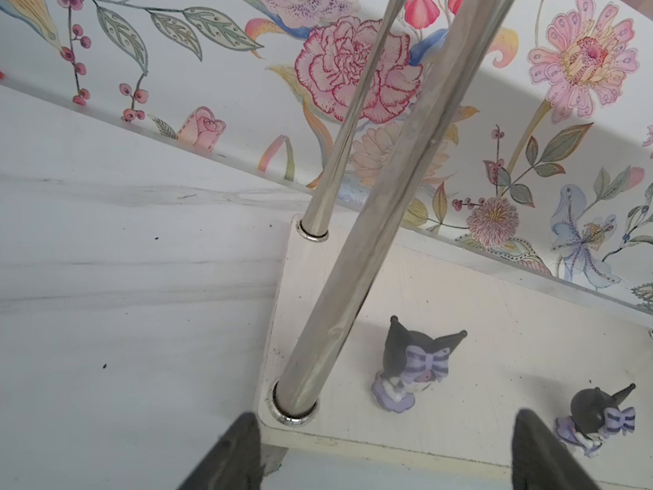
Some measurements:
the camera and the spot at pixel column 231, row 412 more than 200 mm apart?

yes

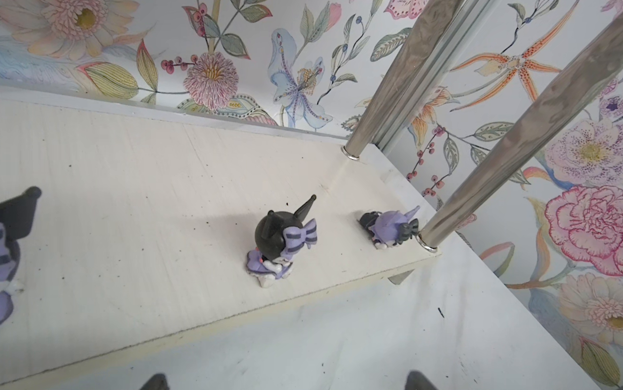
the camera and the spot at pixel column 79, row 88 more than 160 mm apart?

yes

